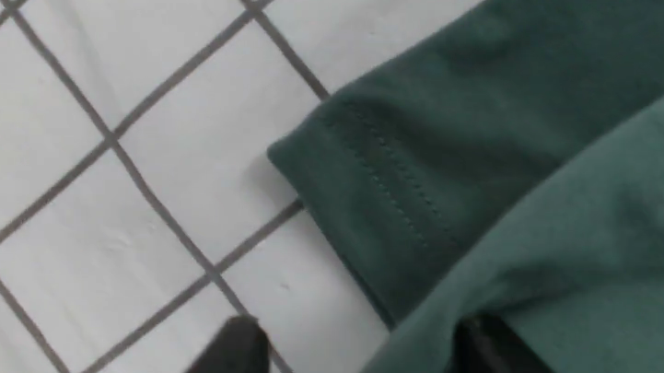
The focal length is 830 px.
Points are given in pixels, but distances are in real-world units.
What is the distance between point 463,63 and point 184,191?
0.070 m

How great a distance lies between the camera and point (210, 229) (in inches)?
7.55

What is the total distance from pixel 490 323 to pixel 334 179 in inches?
2.93

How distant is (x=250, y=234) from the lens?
189 mm

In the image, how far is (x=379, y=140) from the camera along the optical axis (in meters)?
0.176

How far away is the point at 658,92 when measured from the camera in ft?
0.508

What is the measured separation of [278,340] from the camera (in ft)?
0.626

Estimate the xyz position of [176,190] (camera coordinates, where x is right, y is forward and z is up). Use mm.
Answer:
(-36, 193, -1)

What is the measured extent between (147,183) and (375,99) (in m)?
0.059

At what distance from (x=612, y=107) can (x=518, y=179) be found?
0.023 metres

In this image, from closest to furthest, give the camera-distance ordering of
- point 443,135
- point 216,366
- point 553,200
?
1. point 216,366
2. point 553,200
3. point 443,135

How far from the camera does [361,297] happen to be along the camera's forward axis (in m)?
0.184

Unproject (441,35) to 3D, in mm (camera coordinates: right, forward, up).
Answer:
(22, 169, 31)

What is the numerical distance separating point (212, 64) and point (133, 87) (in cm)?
2.1

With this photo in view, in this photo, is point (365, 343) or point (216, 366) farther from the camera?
point (365, 343)

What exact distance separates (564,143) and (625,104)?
0.045 feet

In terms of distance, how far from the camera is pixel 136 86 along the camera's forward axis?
0.629ft

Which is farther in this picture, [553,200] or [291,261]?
[291,261]

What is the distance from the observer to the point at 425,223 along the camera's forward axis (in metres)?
0.176

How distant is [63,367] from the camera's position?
8.20 inches

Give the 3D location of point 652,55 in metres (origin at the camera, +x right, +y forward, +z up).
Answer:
(0.060, 0.154, 0.024)

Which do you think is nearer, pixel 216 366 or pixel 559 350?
pixel 216 366

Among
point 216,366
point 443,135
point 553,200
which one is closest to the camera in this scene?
point 216,366
